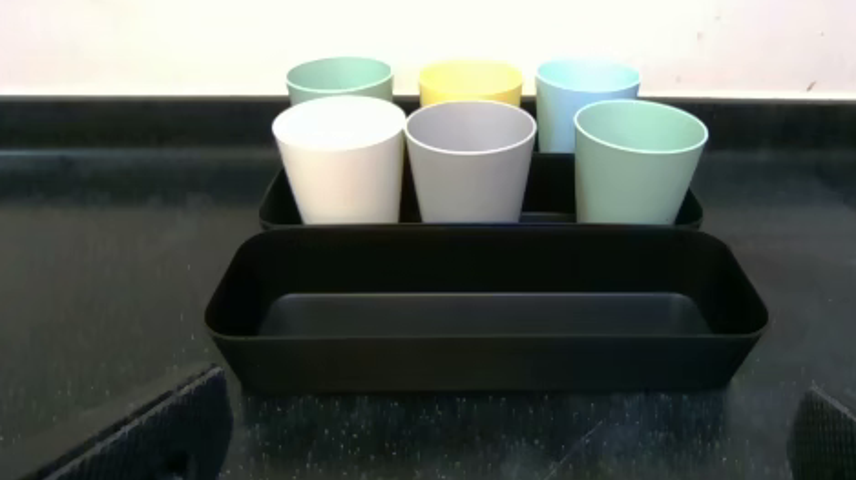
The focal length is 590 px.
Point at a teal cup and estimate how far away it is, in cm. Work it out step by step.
Location: (621, 157)
Edge pixels: (575, 162), (696, 162)
Span in pixels = 696 - 575 = 121 px
True span ≈ 6.5 cm
Depth = focal length · true span / span in pixels = 590 · 6.5 / 121 = 31.7 cm
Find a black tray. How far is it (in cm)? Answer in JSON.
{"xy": [356, 309], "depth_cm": 33.2}
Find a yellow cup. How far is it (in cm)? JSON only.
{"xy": [466, 79], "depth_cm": 42.0}
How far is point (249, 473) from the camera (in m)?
0.245
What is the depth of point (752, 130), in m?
0.483
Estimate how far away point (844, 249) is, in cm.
38.6
